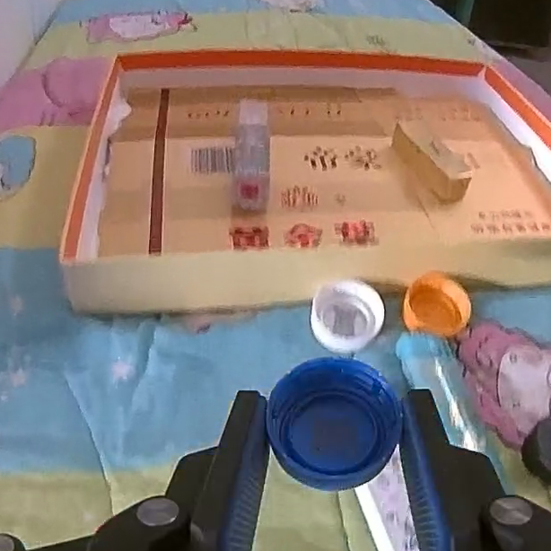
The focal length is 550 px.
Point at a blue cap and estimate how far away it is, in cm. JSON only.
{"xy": [335, 425], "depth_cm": 12.4}
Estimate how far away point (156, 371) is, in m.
0.21
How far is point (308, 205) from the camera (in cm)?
30.2
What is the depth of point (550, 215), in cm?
33.0
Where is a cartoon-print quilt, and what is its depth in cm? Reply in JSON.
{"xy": [2, 355], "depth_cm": 20.1}
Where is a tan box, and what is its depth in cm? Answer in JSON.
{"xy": [431, 163], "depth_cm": 32.2}
